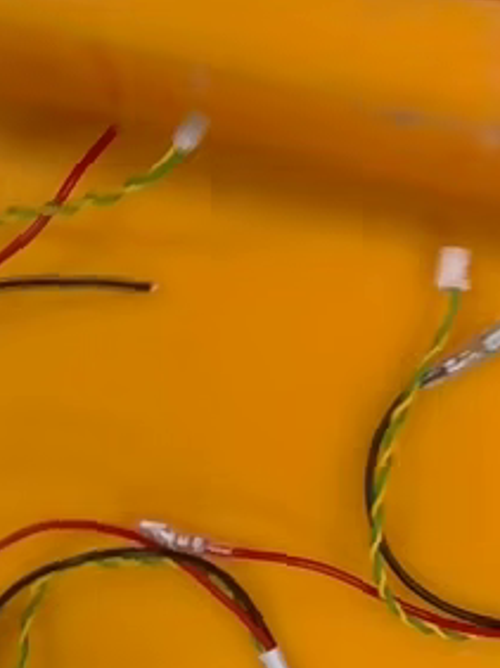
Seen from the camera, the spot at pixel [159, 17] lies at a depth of five inches.
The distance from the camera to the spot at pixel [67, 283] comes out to eight inches.
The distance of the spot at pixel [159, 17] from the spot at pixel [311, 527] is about four inches.
